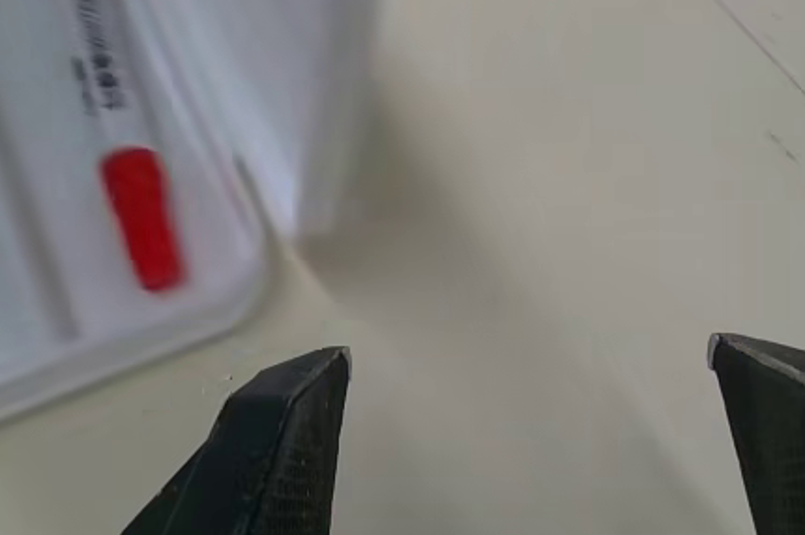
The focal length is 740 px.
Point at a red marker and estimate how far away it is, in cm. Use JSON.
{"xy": [131, 169], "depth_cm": 16.1}
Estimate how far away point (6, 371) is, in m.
0.148
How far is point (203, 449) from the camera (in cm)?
7.0
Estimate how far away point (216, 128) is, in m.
0.176
